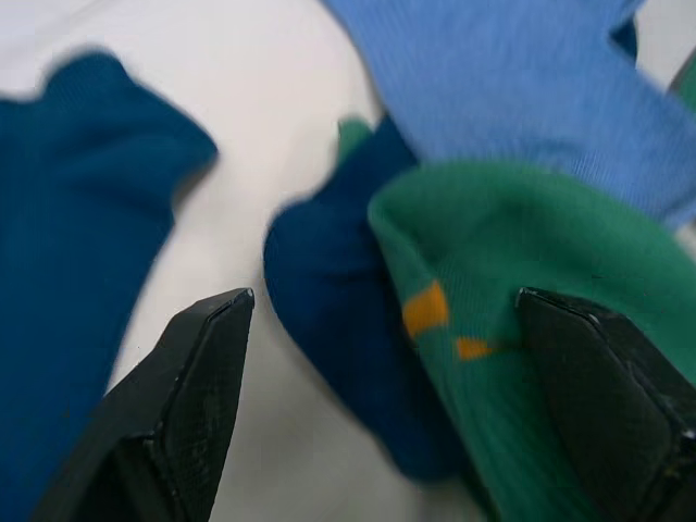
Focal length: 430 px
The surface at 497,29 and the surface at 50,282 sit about 0.186 metres from each other.
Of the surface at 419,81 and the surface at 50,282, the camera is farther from the surface at 419,81.
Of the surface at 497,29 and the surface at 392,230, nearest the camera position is the surface at 392,230.
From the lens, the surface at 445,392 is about 0.091 metres away.
